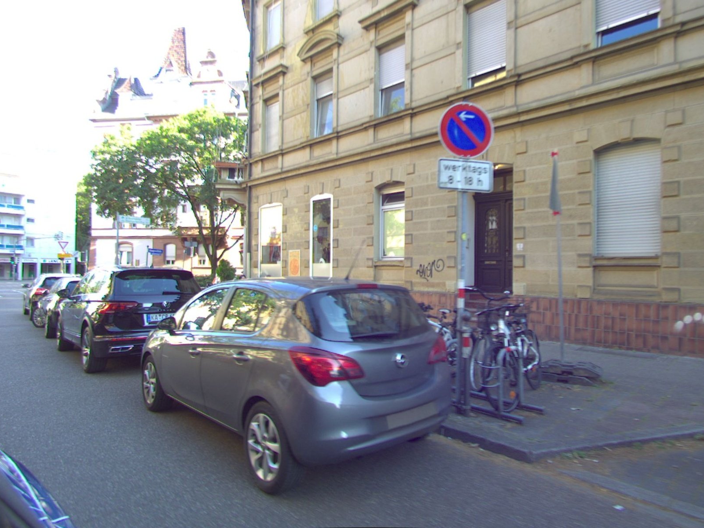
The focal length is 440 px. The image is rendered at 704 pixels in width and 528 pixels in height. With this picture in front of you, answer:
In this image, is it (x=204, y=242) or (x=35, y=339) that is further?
(x=204, y=242)

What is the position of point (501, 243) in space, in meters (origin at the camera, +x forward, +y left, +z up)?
(11.78, -4.09, 0.53)

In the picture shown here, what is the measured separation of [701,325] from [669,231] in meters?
1.57

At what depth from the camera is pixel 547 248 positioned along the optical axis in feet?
28.5

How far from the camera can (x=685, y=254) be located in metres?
7.03

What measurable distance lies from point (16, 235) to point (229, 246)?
40775mm

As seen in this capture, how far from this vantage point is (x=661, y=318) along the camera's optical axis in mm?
7151

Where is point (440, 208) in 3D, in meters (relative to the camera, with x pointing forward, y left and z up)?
(10.55, -2.15, 1.32)

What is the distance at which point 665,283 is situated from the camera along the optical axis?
7.21m

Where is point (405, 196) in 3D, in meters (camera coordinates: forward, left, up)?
(11.33, -1.39, 1.70)

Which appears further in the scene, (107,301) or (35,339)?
(35,339)

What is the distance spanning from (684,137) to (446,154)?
5305 mm

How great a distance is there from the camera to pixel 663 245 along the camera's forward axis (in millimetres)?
7448

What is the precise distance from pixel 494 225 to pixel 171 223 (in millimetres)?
36410

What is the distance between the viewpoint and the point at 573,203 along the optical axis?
8.31 meters

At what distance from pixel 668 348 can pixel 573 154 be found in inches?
149

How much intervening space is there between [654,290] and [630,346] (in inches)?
41.1

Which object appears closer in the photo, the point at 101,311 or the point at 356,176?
the point at 101,311

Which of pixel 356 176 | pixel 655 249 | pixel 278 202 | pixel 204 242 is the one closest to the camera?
pixel 655 249

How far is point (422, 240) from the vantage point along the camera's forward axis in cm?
1092

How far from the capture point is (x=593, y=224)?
26.5 feet

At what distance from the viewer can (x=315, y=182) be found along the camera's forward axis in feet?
46.0

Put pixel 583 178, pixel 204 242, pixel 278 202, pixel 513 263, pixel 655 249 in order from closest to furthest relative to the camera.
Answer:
pixel 655 249
pixel 583 178
pixel 513 263
pixel 278 202
pixel 204 242
